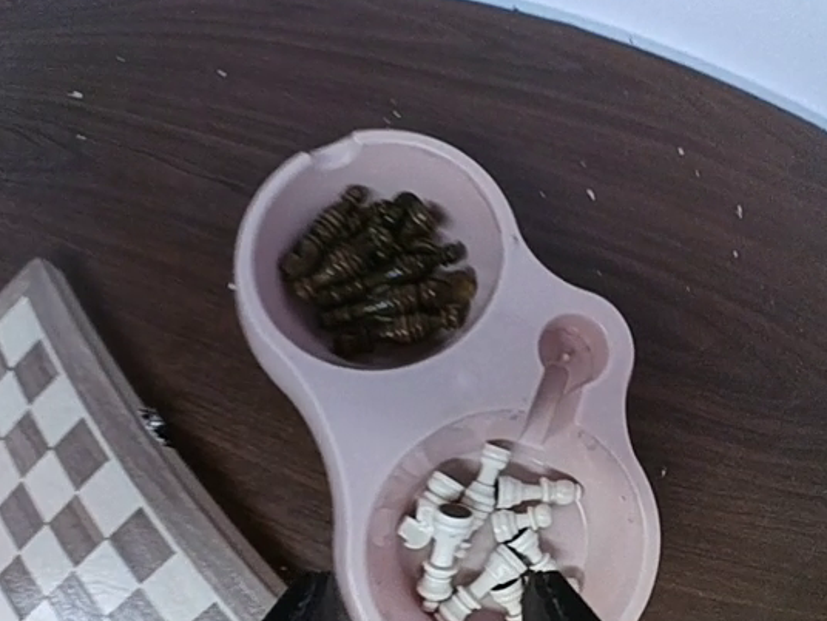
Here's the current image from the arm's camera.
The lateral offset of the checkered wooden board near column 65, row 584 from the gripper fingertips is 8 in left.
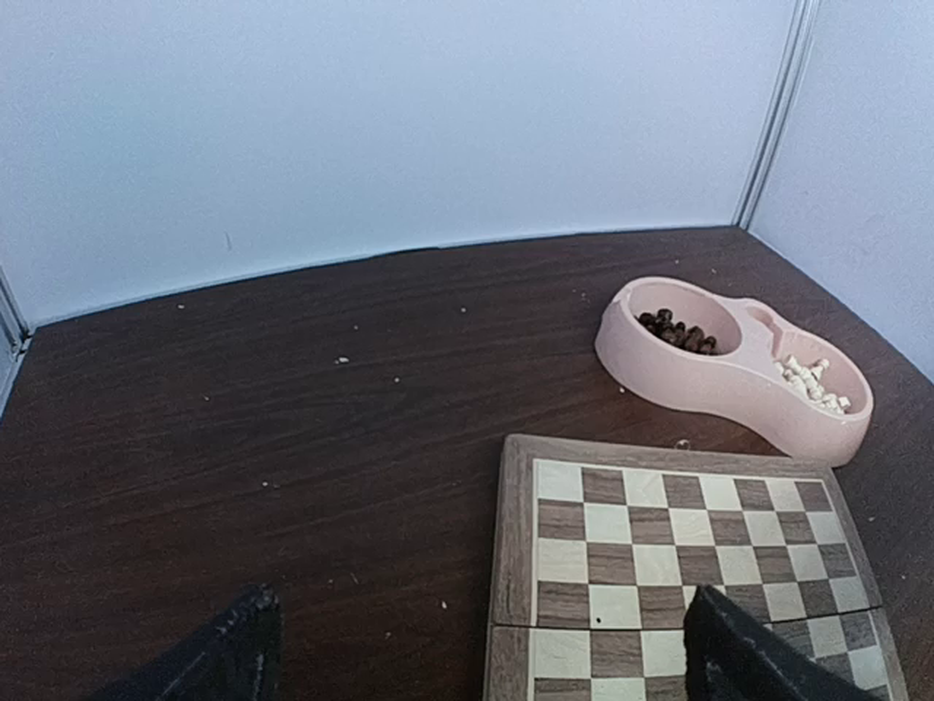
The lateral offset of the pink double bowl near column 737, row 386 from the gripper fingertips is 9 in right.
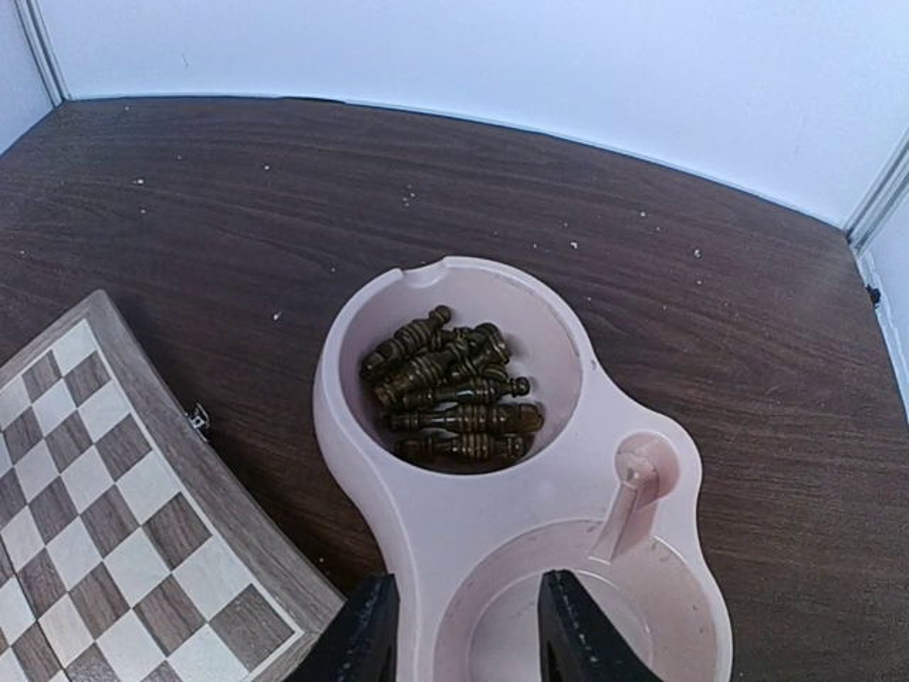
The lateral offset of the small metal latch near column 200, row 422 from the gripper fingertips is 6 in left.
